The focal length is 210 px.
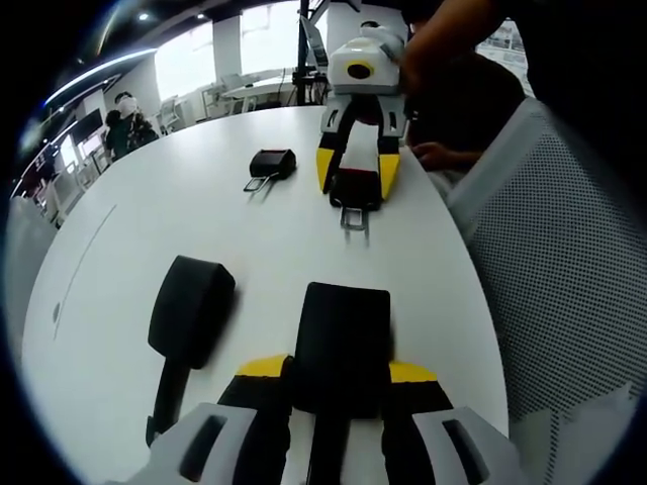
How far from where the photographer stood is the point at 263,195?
225mm

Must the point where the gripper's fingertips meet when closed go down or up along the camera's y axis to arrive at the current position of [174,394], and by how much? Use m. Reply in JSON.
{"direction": "down", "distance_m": 0.037}

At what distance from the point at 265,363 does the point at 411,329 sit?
0.099 m

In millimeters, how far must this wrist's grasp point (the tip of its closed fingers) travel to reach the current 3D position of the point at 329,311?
30

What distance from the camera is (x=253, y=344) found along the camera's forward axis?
0.129 m

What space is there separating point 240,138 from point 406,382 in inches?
17.89

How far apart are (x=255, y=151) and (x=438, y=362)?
1.200 ft

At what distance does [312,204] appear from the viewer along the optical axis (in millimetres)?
214

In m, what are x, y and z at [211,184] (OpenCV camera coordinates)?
(-0.166, -0.100, 0.246)

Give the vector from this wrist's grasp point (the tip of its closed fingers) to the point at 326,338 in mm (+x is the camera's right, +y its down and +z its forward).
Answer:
(-8, -17, -12)

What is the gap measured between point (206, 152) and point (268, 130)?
13.2cm

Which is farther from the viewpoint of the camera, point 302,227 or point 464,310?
point 302,227

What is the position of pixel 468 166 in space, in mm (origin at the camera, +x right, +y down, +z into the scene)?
(410, -279, 516)

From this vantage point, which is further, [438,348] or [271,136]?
[271,136]

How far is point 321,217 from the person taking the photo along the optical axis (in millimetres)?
202

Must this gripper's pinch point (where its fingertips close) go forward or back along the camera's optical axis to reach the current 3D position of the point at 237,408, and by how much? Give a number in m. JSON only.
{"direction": "back", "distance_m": 0.059}

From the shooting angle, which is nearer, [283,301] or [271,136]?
[283,301]

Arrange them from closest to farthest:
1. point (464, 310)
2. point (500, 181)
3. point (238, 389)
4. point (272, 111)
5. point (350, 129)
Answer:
point (238, 389) → point (464, 310) → point (500, 181) → point (350, 129) → point (272, 111)

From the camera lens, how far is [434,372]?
118mm

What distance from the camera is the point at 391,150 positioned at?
0.198m

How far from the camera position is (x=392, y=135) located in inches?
7.73

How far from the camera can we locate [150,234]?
0.624 feet

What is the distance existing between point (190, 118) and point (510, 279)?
4648 mm

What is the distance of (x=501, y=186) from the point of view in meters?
0.171

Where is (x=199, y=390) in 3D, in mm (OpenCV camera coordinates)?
(-92, 91, 104)

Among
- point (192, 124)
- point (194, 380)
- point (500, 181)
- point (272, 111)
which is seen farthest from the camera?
point (192, 124)
